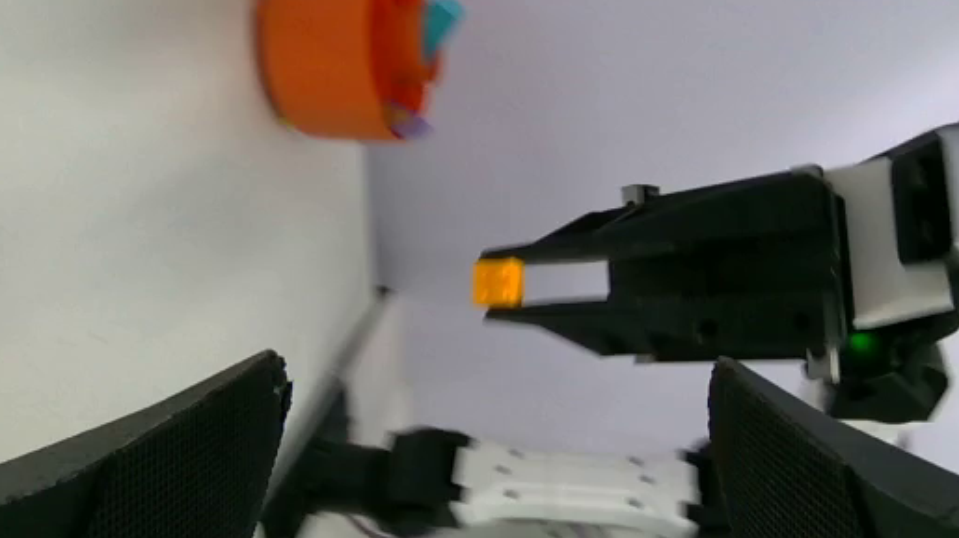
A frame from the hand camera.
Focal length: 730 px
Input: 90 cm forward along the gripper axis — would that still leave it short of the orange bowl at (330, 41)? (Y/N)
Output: N
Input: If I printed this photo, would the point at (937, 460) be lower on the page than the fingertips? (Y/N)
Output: Y.
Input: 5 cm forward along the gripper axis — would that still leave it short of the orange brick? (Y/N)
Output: Y
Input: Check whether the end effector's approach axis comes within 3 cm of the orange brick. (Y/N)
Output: N
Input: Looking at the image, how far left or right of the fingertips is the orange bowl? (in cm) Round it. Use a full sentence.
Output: The lateral shift required before the jaws line up with the orange bowl is 13 cm to the left.
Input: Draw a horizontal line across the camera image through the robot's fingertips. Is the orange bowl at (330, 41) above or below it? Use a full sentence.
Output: The orange bowl at (330, 41) appears above the robot's fingertips in the camera image.
